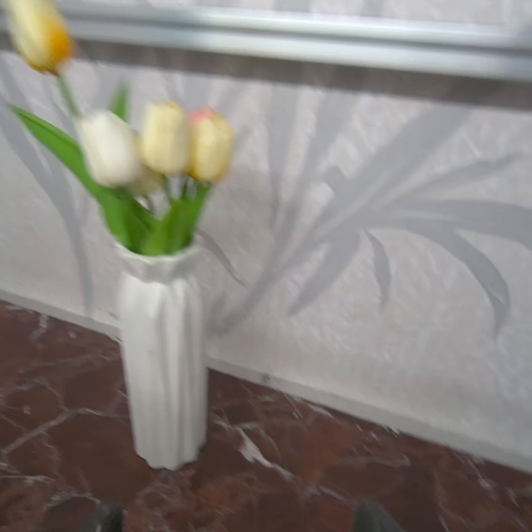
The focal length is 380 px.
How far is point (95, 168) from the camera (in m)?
0.245
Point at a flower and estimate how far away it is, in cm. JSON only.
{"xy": [40, 39], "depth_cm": 22.9}
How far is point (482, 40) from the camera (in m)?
0.287
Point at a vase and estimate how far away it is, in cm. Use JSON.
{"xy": [159, 298], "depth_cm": 30.7}
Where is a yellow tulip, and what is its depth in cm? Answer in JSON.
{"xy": [211, 131], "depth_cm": 26.6}
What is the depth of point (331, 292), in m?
0.477
